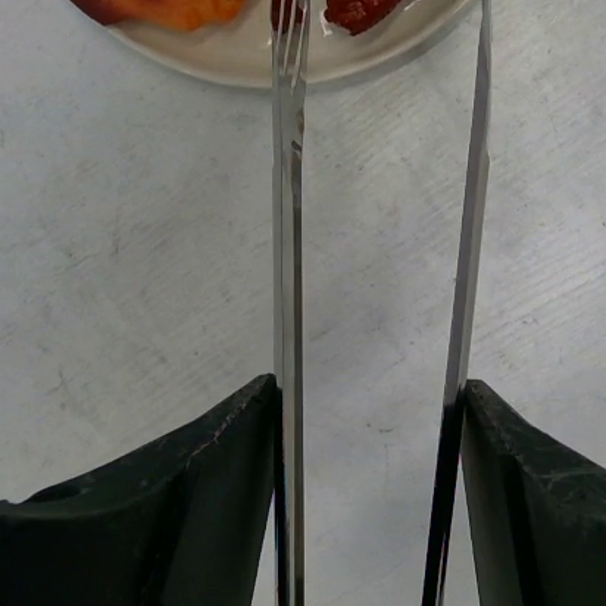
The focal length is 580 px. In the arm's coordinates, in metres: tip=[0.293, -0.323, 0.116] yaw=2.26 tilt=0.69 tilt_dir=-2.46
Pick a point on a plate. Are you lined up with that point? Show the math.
Plate: pixel (230, 55)
Spot straight below the gripper: (379, 319)
Error right in the picture ≈ -0.056 m
Error up in the picture ≈ 0.103 m
Picture right, in the arm's axes = (cos(yaw), sin(yaw)) = (cos(2.26), sin(2.26)) = (-0.636, 0.772)
Picture up, in the arm's axes = (-sin(yaw), cos(yaw)) = (-0.772, -0.636)
Move = error right × picture right + error up × picture up = -0.056 × (-0.636, 0.772) + 0.103 × (-0.772, -0.636) = (-0.044, -0.109) m
Goal = tip + move = (0.293, -0.323) + (-0.044, -0.109) = (0.249, -0.432) m
Length of the move = √((-0.044)² + (-0.109)²) = 0.118 m
Lined up (within 0.02 m)? 0.118 ≥ 0.02, so no
